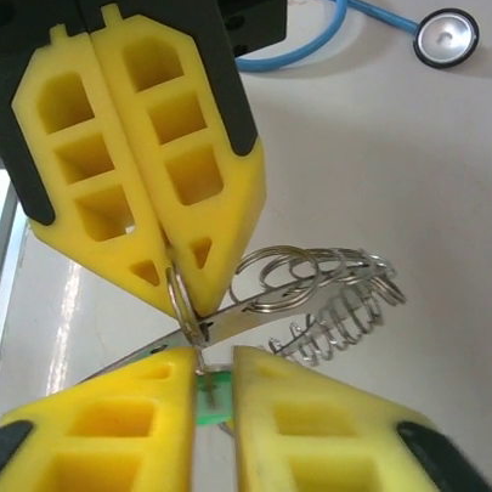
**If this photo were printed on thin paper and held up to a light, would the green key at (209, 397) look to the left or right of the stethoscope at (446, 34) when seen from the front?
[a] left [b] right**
a

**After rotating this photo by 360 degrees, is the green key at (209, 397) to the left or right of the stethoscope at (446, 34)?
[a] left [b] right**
a

